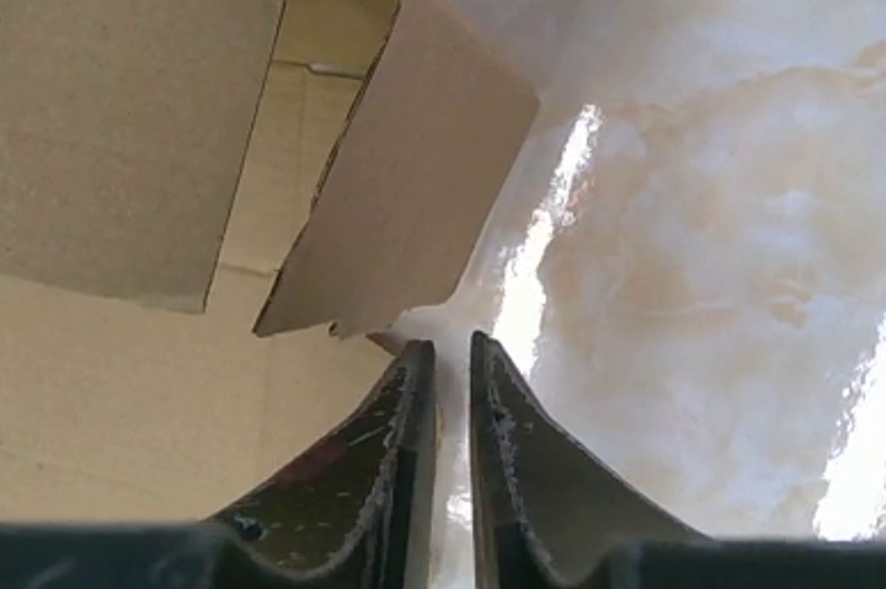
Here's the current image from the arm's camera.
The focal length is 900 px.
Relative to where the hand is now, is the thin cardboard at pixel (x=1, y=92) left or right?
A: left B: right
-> A
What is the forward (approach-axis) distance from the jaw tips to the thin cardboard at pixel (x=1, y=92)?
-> 0.8 centimetres
